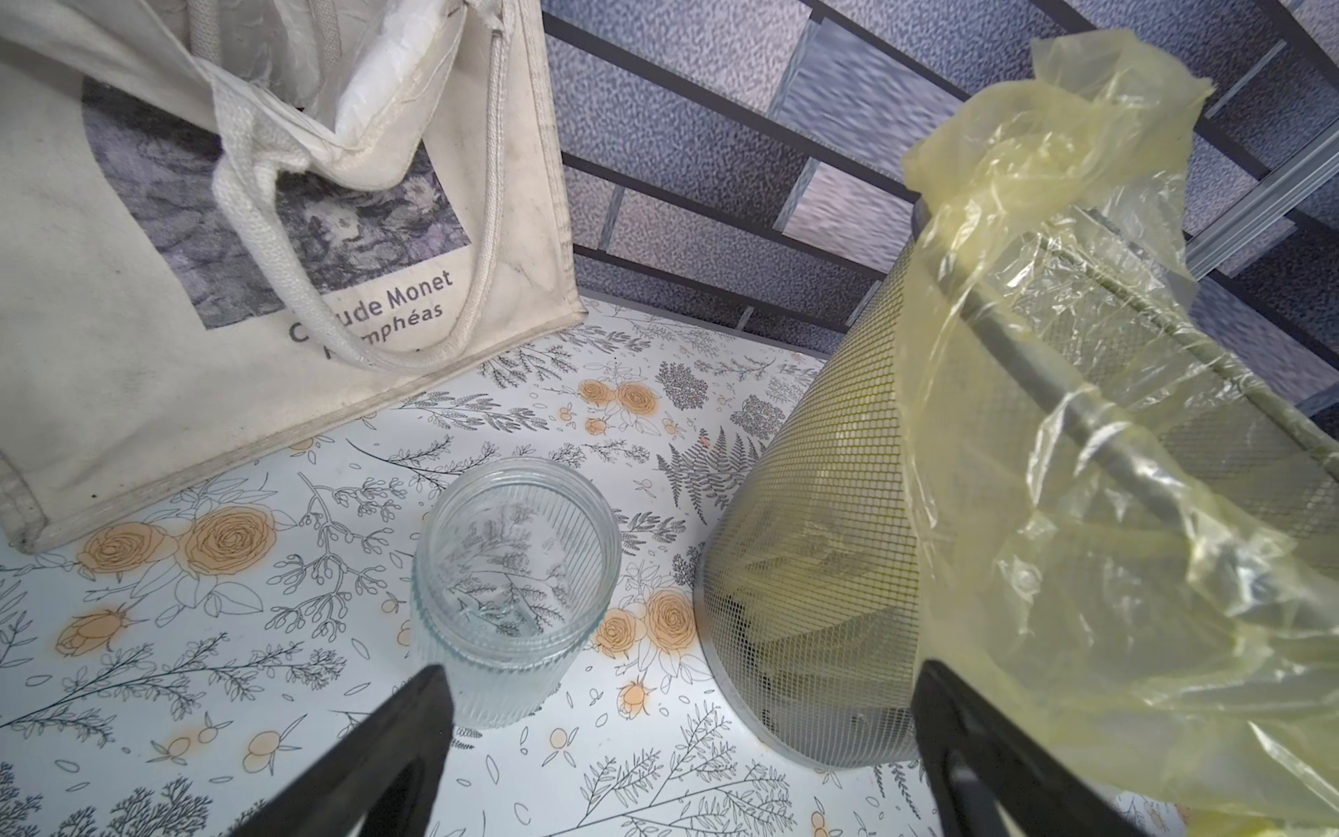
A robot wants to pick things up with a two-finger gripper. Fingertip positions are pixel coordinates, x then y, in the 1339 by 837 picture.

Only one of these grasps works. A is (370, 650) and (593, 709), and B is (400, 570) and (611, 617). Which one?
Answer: B

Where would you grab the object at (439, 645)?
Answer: [[409, 545], [613, 609]]

